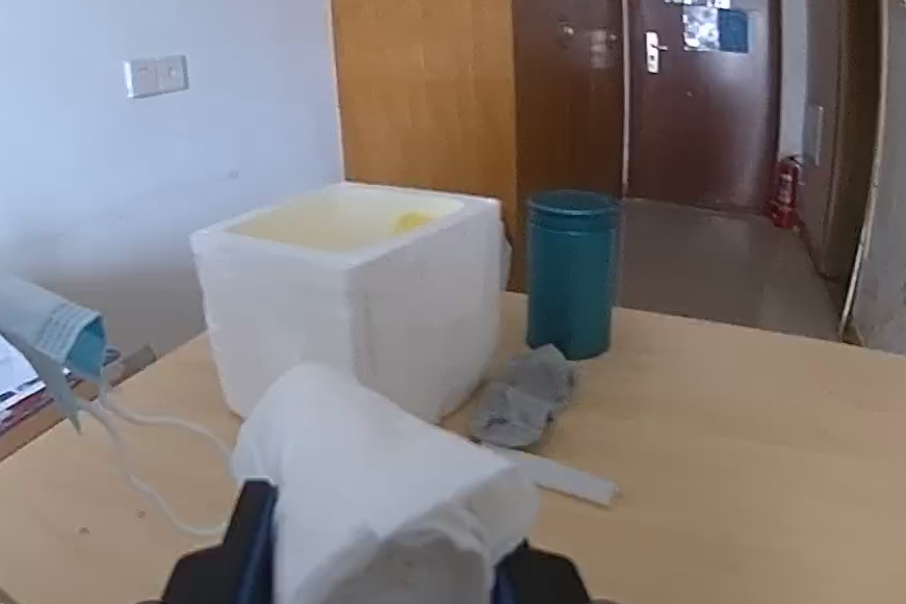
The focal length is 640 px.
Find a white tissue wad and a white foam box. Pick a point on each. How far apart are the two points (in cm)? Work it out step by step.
White tissue wad: pixel (398, 517), depth: about 9.5 cm
White foam box: pixel (374, 282), depth: about 39.5 cm
Difference in the image plane: about 6.1 cm
Depth difference = 39.5 - 9.5 = 30.0 cm
Distance = sqrt(difference in the image plane^2 + depth difference^2) = sqrt(6.1^2 + 30.0^2) = 30.6 cm
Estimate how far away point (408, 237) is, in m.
0.420
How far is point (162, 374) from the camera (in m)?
0.619
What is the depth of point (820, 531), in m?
0.338
